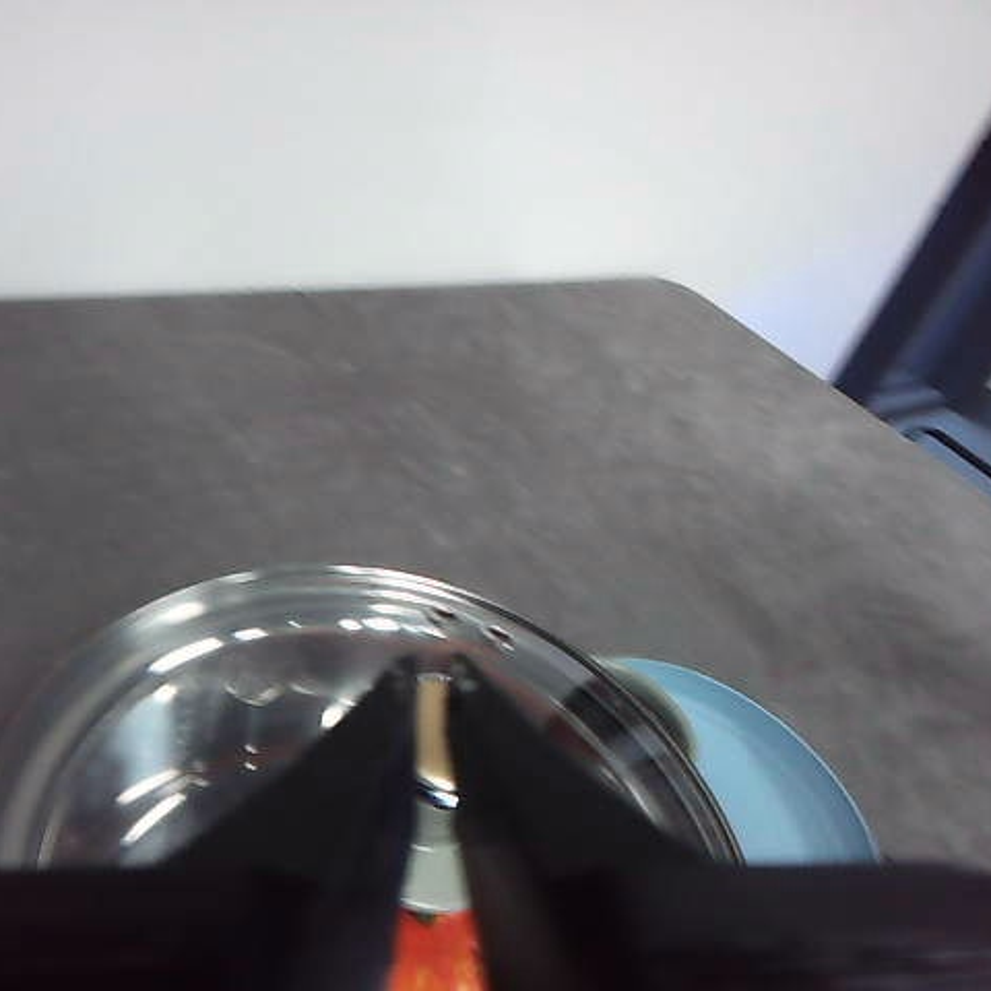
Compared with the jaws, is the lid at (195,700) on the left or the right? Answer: Left
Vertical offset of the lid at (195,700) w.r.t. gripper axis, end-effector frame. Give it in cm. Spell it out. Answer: Down by twelve centimetres
